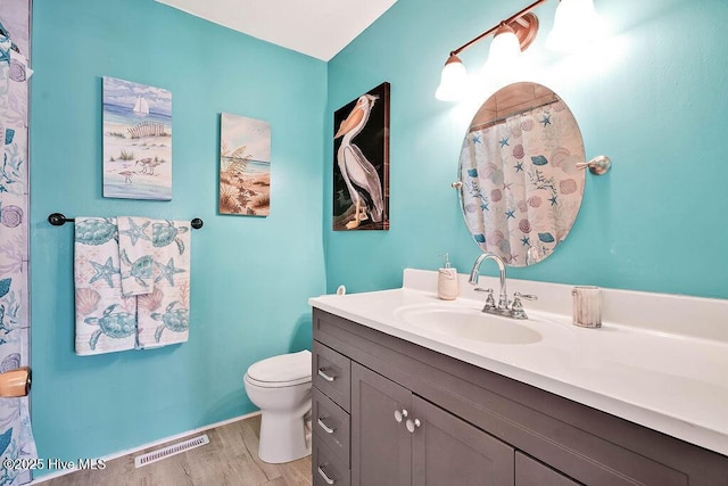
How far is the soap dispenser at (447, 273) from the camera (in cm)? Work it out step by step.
Opposite edges: (447, 252), (447, 300)
Physical size ≈ 19.9 cm
Size in the image = 300 - 252 = 48 px
Focal length ≈ 310 px
Distance = focal length · physical size / size in the image = 310 · 19.9 / 48 = 128.5 cm
